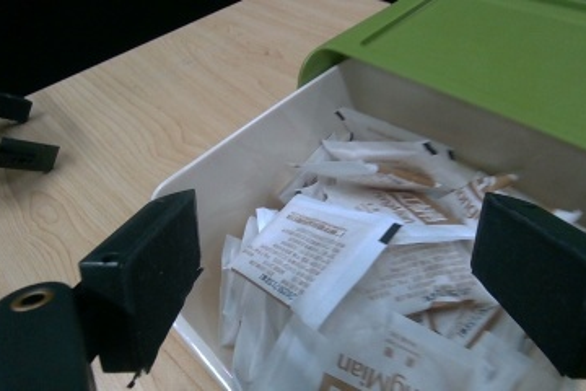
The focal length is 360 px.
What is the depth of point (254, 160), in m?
0.17
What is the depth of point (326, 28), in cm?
45.2
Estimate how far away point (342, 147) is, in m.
0.18
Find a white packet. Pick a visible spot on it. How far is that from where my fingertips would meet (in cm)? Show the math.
Where the fingertips would meet: at (328, 215), depth: about 11.2 cm
White packet: at (311, 254), depth: about 13.9 cm
Forward = object depth - fingertip depth = 13.9 - 11.2 = 2.7 cm
Right of the fingertips: about -0.4 cm
Down from the fingertips: about 1.7 cm
Straight-line distance = sqrt(forward^2 + right^2 + down^2) = sqrt(2.7^2 + (-0.4)^2 + 1.7^2) = 3.2 cm
